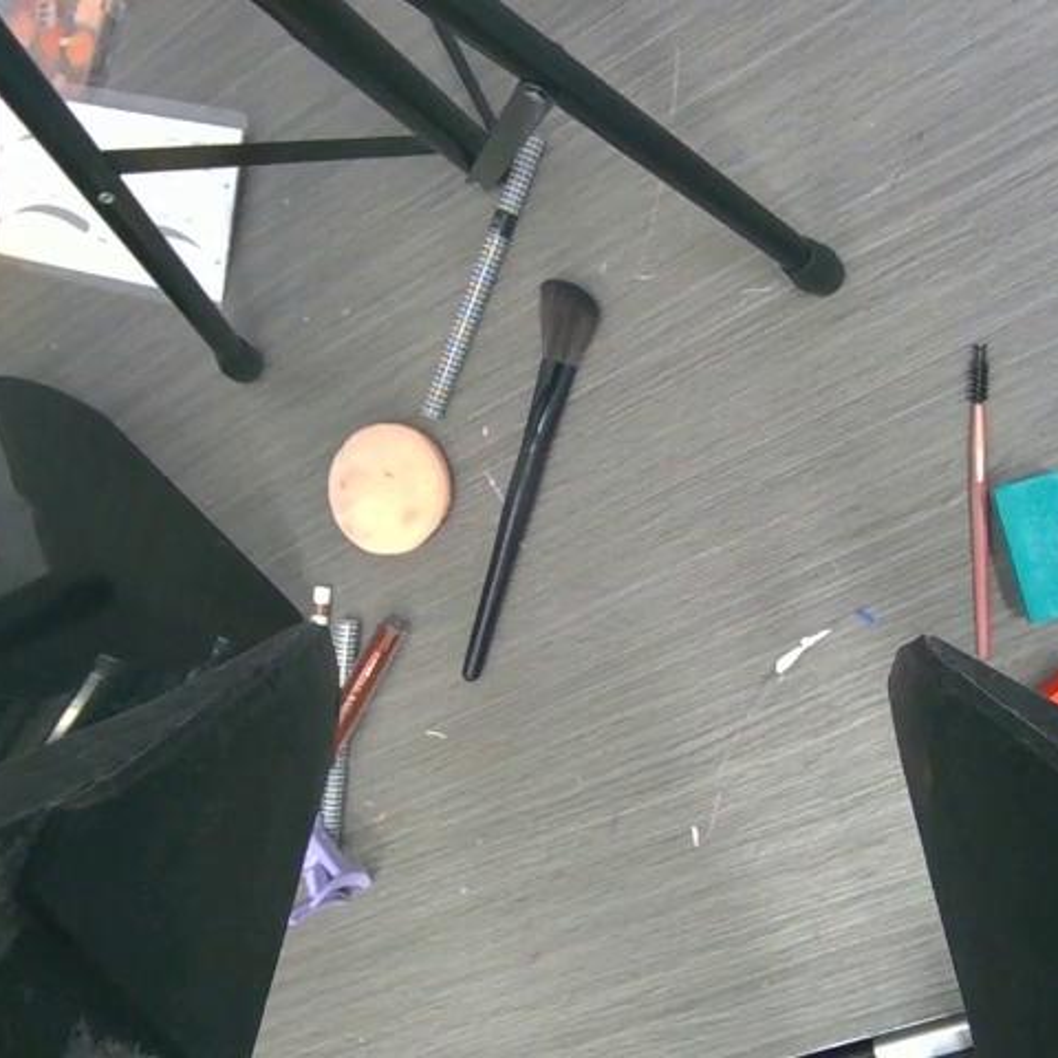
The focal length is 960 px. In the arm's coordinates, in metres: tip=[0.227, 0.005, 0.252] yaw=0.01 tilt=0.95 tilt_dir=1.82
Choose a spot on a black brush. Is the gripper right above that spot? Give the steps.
Black brush: at (567, 307)
Spot straight below the gripper: (807, 605)
Error right in the image ≈ -0.096 m
Error up in the image ≈ 0.124 m
Image right, in the arm's axes = (cos(yaw), sin(yaw)) = (cos(0.01), sin(0.01)) = (1.000, 0.010)
Image up, in the arm's axes = (-sin(yaw), cos(yaw)) = (-0.010, 1.000)
Move = error right × image right + error up × image up = -0.096 × (1.000, 0.010) + 0.124 × (-0.010, 1.000) = (-0.097, 0.123) m
Target = tip + move = (0.227, 0.005) + (-0.097, 0.123) = (0.130, 0.128) m
Length of the move = √((-0.097)² + 0.123²) = 0.157 m
Lined up (within 0.02 m)? 0.157 ≥ 0.02, so no
